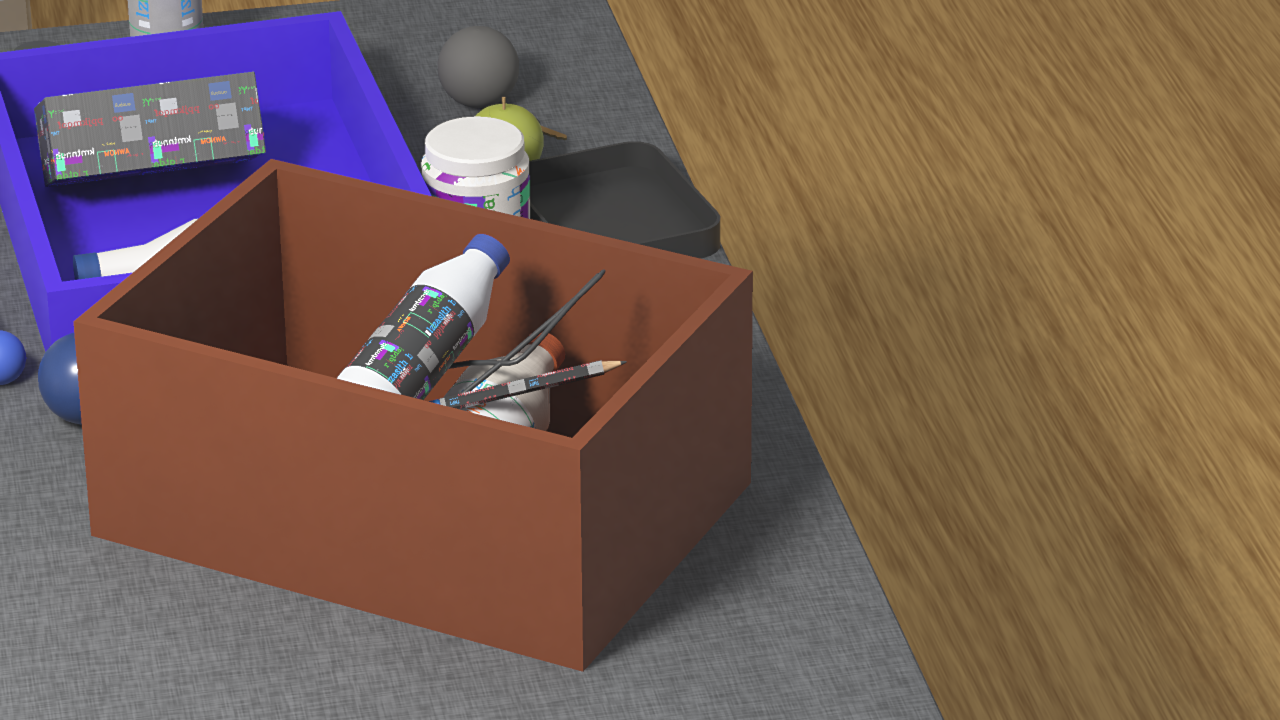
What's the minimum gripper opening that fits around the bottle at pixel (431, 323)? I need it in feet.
0.2 ft
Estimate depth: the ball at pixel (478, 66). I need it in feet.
11.5 ft
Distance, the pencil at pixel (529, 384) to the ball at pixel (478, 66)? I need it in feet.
2.1 ft
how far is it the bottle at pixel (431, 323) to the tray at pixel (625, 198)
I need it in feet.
1.7 ft
